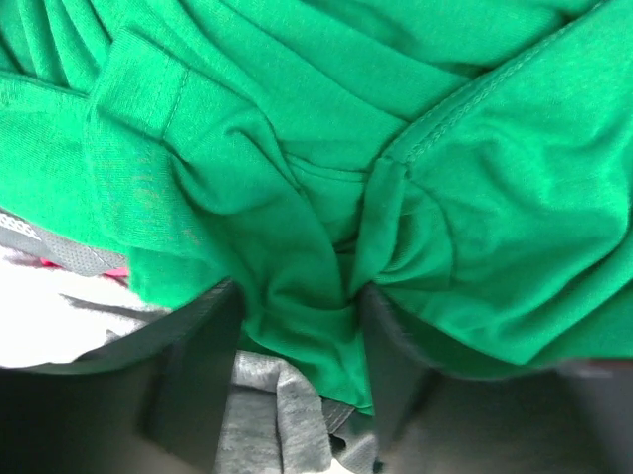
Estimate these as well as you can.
Give the depth of the green t-shirt located at column 466, row 189 relative to the camera. Answer in m. Use a full sentence.
Answer: From where the picture was taken, the green t-shirt located at column 466, row 189 is about 0.123 metres away.
How far is the point at column 155, row 437 located from the green t-shirt located at column 466, row 189? Answer in m. Reply in plain English.
Answer: Straight-line distance, the point at column 155, row 437 to the green t-shirt located at column 466, row 189: 0.106 metres.
From where this photo was taken, how far away is the point at column 207, row 296? Answer in m. Use a full sentence.
Answer: The estimated depth of the point at column 207, row 296 from the camera is 0.118 metres.
Estimate the true distance between the point at column 207, row 296 and the point at column 357, row 39. Answer in m. Use a full sentence.
Answer: The vector from the point at column 207, row 296 to the point at column 357, row 39 has a length of 0.084 metres.
Along the viewing direction, how far away is the point at column 155, row 437? Answer in m. Use a full sentence.
Answer: The distance between the lens and the point at column 155, row 437 is 0.068 metres.
